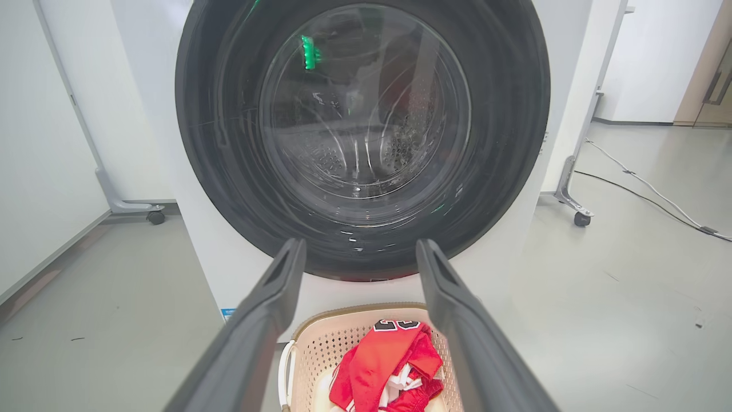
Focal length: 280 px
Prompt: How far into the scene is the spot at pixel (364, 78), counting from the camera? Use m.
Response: Maybe 0.397 m.

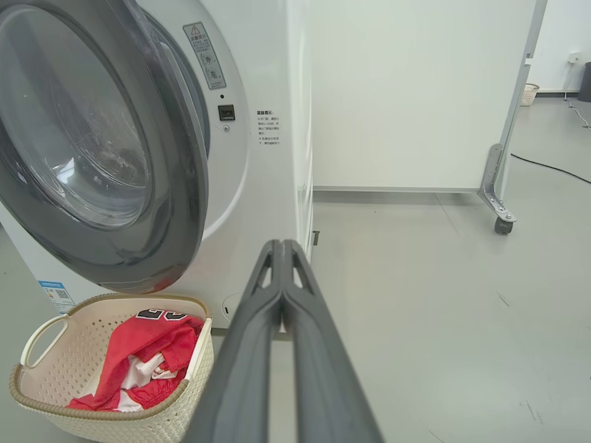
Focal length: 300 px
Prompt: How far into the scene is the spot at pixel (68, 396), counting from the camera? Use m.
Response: Maybe 0.472 m.

